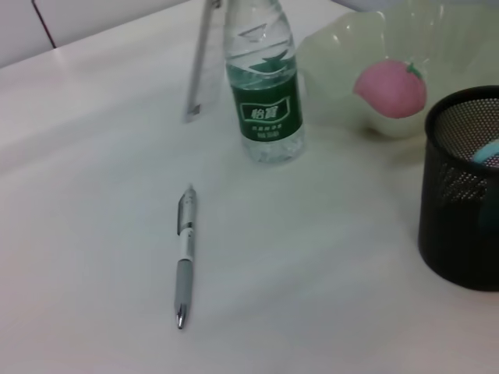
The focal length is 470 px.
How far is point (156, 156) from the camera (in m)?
0.488
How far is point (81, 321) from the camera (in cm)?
34.3
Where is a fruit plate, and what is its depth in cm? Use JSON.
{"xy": [449, 40], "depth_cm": 49.9}
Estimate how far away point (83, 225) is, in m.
0.424
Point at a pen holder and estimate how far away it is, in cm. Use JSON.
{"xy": [460, 204], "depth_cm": 26.6}
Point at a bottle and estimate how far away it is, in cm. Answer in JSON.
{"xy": [259, 44], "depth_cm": 36.7}
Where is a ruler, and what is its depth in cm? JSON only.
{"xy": [207, 77], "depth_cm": 60.4}
